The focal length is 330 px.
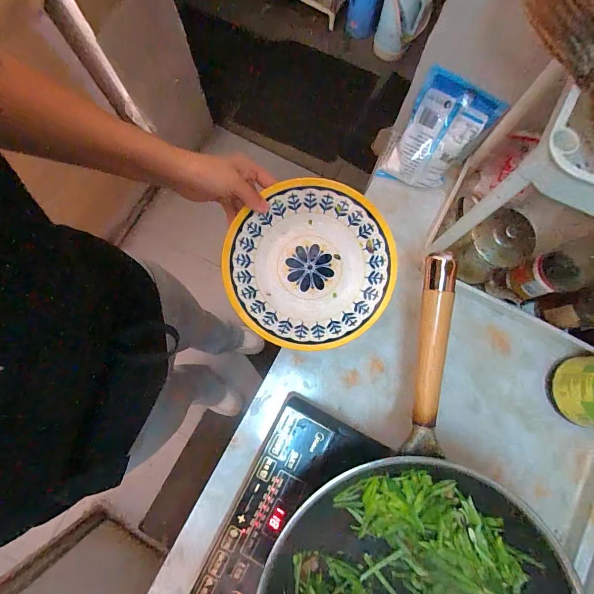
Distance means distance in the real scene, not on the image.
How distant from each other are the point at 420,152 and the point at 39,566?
124.6 cm

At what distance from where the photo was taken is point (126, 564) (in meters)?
1.041

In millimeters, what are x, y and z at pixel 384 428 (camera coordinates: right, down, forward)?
(130, 196, 497)

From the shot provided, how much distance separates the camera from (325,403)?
1.687ft

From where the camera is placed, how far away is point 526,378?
502 millimetres

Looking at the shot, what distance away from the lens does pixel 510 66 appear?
1.978 feet

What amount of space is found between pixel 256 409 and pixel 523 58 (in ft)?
2.438

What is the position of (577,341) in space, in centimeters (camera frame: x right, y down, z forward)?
(40.9, 6.5, 48.7)

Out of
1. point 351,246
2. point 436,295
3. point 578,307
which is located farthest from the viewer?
point 578,307

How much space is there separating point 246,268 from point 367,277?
145 millimetres

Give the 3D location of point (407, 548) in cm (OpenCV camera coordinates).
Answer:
(13.2, 30.1, 40.0)

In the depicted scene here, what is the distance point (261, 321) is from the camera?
385mm

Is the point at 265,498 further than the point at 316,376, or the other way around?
the point at 316,376

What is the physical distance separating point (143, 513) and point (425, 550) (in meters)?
1.078

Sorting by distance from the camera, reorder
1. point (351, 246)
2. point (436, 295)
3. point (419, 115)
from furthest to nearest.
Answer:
point (419, 115) > point (351, 246) > point (436, 295)

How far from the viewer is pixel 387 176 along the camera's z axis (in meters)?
0.572

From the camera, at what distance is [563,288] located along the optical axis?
0.439m

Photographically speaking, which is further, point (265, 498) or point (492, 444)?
point (492, 444)

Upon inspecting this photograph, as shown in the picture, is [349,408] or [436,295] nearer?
[436,295]

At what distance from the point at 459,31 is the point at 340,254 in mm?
462

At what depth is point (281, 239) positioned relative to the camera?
41.1cm

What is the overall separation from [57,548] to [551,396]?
1.185m

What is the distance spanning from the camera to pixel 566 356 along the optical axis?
0.496 m
